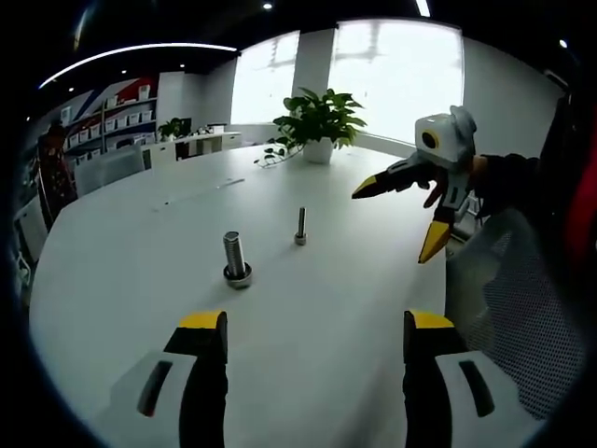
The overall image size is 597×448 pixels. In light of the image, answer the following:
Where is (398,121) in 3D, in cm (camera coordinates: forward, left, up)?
(194.2, -106.2, 127.3)

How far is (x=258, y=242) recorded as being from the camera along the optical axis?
302 mm

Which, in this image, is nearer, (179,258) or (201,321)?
(201,321)

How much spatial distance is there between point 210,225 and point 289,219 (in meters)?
0.152

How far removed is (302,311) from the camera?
7.86 inches

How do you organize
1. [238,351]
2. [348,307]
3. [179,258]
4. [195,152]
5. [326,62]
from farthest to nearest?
[195,152] → [326,62] → [179,258] → [348,307] → [238,351]

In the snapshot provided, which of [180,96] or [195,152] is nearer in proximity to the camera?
[195,152]

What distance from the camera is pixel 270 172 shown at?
67.5cm

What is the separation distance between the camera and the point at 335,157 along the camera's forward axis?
1085 mm

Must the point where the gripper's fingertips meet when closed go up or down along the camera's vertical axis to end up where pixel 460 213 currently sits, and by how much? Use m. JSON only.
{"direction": "up", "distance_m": 0.075}

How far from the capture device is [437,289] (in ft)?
0.777

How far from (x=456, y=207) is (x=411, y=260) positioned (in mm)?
149

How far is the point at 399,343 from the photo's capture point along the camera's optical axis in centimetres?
16.5

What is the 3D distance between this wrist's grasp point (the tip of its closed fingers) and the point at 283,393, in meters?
0.081

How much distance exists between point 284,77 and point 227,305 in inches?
139.09

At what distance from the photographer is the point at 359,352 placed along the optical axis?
0.159 metres

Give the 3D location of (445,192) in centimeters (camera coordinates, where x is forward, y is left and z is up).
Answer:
(18.8, -15.8, 4.1)

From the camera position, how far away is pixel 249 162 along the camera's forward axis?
0.792 meters

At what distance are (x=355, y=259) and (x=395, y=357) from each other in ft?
0.531

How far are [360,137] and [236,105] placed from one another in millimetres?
2843

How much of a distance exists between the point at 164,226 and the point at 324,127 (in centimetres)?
71.2

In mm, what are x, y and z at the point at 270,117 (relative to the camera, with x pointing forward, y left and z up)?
(3037, 704, 1957)

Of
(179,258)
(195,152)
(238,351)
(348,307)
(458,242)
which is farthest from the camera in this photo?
(195,152)

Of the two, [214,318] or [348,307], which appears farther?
[348,307]

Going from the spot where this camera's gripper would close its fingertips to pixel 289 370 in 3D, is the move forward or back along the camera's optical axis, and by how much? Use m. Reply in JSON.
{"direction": "forward", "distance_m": 0.024}

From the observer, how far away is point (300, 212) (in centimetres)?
28.6

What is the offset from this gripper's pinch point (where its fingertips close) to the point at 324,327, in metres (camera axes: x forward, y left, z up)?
(0.068, -0.011, -0.043)
